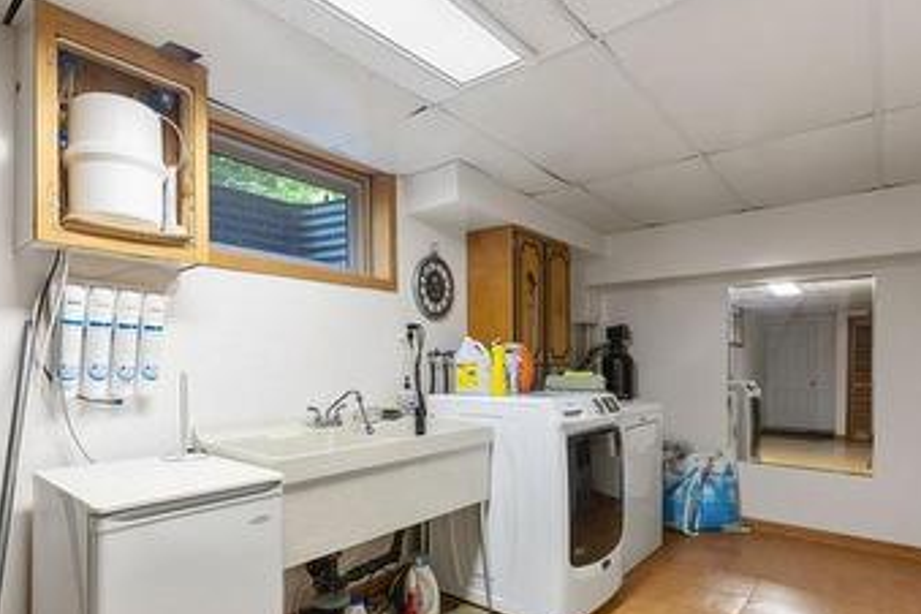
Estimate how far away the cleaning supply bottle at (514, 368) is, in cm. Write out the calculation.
Endpoints: (514, 342), (514, 394)
Actual size ≈ 28.3 cm
Size in pixels = 394 - 342 = 52 px
Focal length ≈ 510 px
Distance = focal length · actual size / size in pixels = 510 · 28.3 / 52 = 277.6 cm
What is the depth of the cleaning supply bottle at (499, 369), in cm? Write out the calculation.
Endpoints: (498, 343), (499, 396)
Actual size ≈ 27.6 cm
Size in pixels = √((499 - 498)² + (396 - 343)²) = 53 px
Distance = focal length · actual size / size in pixels = 510 · 27.6 / 53 = 265.6 cm
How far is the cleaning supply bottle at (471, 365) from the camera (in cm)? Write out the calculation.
Endpoints: (470, 337), (469, 394)
Actual size ≈ 30.3 cm
Size in pixels = √((470 - 469)² + (394 - 337)²) = 57 px
Distance = focal length · actual size / size in pixels = 510 · 30.3 / 57 = 271.1 cm
